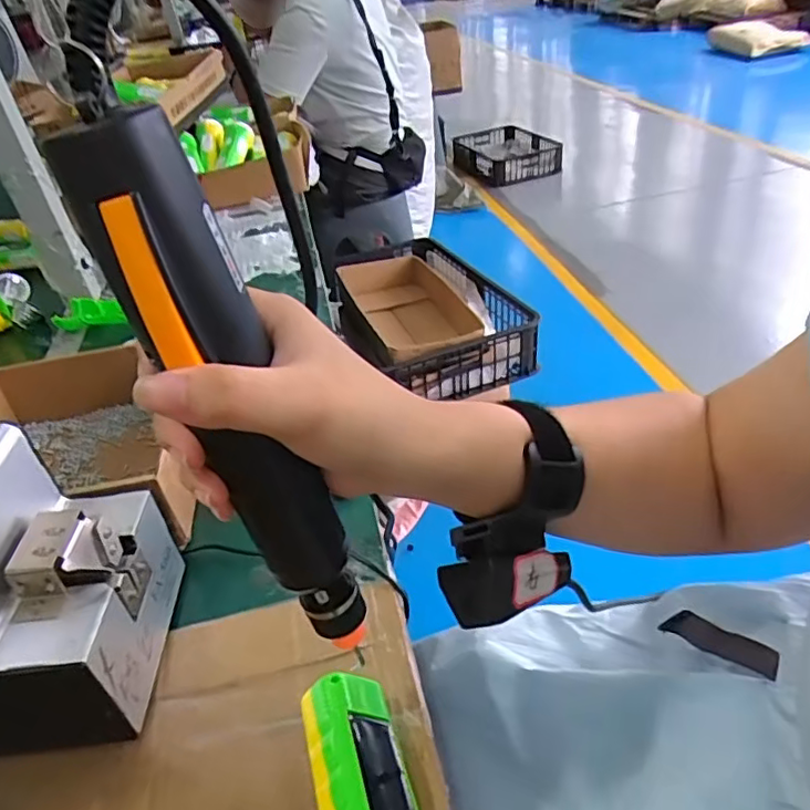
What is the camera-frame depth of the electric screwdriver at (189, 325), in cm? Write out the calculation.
Opposite edges: (96, 121), (354, 634)
Actual size parallel to the image plane ≈ 21.9 cm
Size in the image = √((354 - 96)² + (634 - 121)²) = 574 px
Focal length ≈ 630 px
Distance = focal length × actual size / size in the image = 630 × 21.9 / 574 = 24.0 cm
